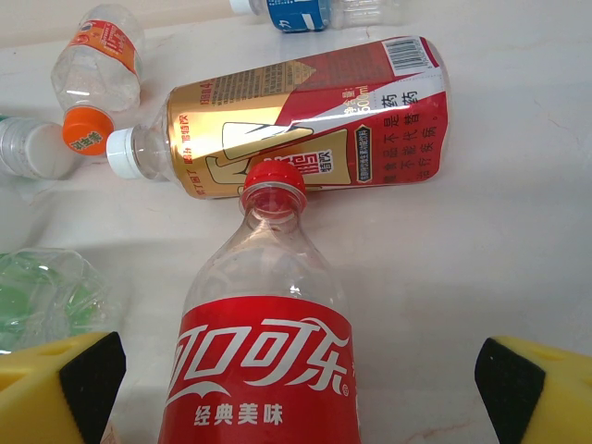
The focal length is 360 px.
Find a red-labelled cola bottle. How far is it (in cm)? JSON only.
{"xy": [268, 351], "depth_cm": 10.1}
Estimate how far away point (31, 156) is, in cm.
23.5
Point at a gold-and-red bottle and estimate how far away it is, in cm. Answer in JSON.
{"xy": [305, 120], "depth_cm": 17.0}
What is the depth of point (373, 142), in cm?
17.4
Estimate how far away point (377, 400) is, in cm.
14.3
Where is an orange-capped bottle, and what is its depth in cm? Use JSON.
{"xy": [92, 65], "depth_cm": 26.1}
